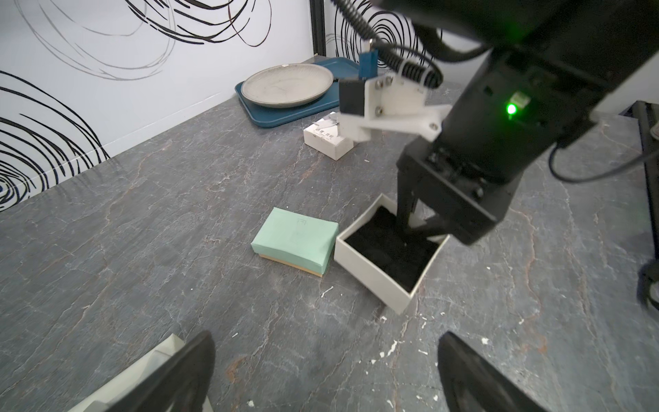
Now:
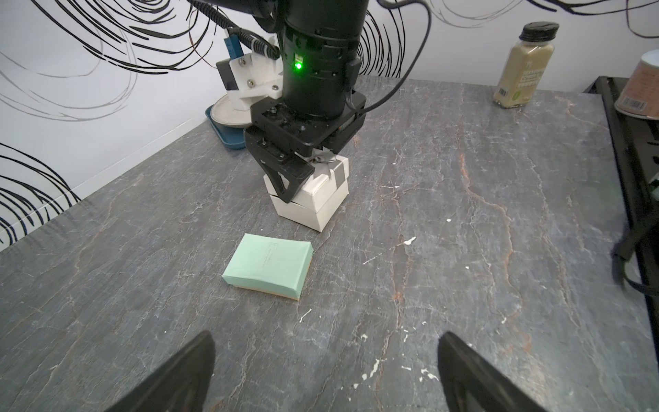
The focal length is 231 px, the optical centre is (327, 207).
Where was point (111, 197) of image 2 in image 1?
[140, 158]
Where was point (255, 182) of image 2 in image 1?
[282, 161]
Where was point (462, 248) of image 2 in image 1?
[485, 249]
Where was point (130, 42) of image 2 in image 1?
[172, 8]
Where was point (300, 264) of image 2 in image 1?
[326, 242]
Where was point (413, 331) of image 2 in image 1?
[432, 320]
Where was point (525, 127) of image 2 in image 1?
hidden
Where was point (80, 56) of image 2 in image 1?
[125, 16]
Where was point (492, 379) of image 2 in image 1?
on the gripper
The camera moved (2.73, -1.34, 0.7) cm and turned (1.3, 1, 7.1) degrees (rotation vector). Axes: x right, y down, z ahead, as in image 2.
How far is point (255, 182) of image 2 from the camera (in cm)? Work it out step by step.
Match in image 1: (282, 161)
Lens distortion: small
Without the rotation = (282, 161) rotated by (-1.3, -1, -7.1) degrees = (273, 172)
Disparity in x = 273 - 255 = 18 px
Pixels from centre = 273 - 327 = -54 px
Depth = (focal length * move right - pixels from centre * move ahead) / disparity = (231 * 2.73 - (-54) * 0.7) / 18 = (630.63 - (-37.8)) / 18 = 668.43 / 18 = 37.1 cm
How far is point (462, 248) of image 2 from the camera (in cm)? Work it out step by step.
Match in image 1: (485, 249)
Lens distortion: small
Without the rotation = (485, 249) rotated by (-1.3, -1, -7.1) degrees = (484, 234)
Disparity in x = 484 - 462 = 22 px
Pixels from centre = 484 - 327 = 157 px
Depth = (focal length * move right - pixels from centre * move ahead) / disparity = (231 * 2.73 - 157 * 0.7) / 22 = (630.63 - 109.9) / 22 = 520.73 / 22 = 23.7 cm
